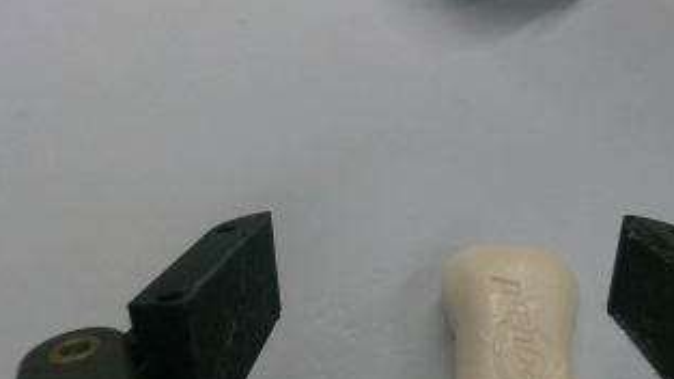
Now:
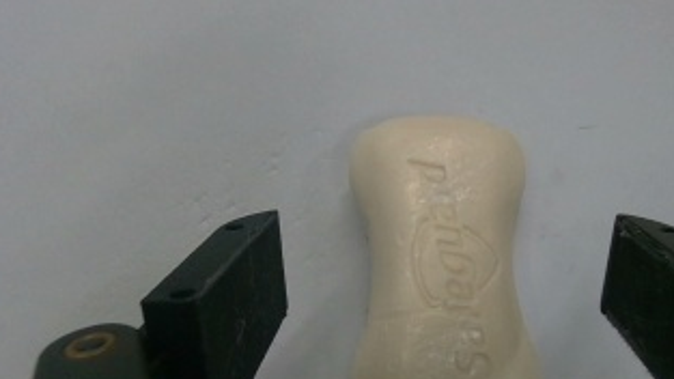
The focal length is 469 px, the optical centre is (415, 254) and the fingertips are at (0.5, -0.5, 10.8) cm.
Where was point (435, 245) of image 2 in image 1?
[512, 342]
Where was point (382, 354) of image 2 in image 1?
out of view
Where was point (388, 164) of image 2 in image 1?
[475, 279]
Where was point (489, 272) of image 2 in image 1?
[555, 367]
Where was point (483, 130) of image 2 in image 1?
[547, 256]
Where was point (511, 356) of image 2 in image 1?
out of view
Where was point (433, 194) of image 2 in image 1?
[511, 303]
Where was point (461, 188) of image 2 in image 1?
[532, 300]
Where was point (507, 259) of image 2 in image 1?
[568, 359]
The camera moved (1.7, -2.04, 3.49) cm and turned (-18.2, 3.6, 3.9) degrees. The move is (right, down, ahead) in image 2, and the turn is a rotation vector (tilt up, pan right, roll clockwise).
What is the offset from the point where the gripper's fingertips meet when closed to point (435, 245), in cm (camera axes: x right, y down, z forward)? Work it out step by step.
Match in image 1: (512, 342)
Lens distortion: small
Corrected for the turn = (512, 342) rotated by (18.2, -3.6, -3.9) degrees = (481, 186)
Shift in y = 186 - 245 = -59 px
Pixels from centre = 186 - 254 = -68 px
Depth = (focal length · move down - pixels from centre · move ahead) / shift = (469 · (-2.04) - (-68) · 3.49) / (-59) = (-956.76 - (-237.32)) / (-59) = -719.44 / (-59) = 12.2 cm
Right of the camera = (x - centre x) · depth / focal length = (435 - 415) · 12.2 / 469 = 0.5 cm
Down from the camera = (y - centre y) · depth / focal length = (245 - 254) · 12.2 / 469 = -0.2 cm
From the fingertips = (right, down, depth) - fingertips = (0.5, -0.2, 12.2) - (0.5, -0.5, 10.8) = (0.0, 0.3, 1.4) cm
Between the fingers? maybe
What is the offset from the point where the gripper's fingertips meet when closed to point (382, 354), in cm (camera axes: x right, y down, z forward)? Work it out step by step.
Match in image 1: out of view, so can't triangulate
Depth by eye ≈ 11.6 cm
Right of the camera = (x - centre x) · depth / focal length = (382 - 415) · 11.6 / 469 = -0.8 cm
Down from the camera = (y - centre y) · depth / focal length = (354 - 254) · 11.6 / 469 = 2.5 cm
From the fingertips = (right, down, depth) - fingertips = (-0.8, 2.5, 11.6) - (0.5, -0.5, 10.8) = (-1.3, 3.0, 0.8) cm
Between the fingers? no
